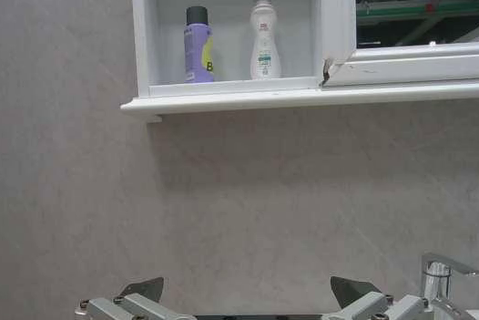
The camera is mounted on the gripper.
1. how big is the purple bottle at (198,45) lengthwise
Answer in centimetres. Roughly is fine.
11
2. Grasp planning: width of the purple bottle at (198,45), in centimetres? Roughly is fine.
4
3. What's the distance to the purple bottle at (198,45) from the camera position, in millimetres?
554
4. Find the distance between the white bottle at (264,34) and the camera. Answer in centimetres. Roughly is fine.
56
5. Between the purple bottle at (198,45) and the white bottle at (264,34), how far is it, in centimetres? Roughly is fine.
10
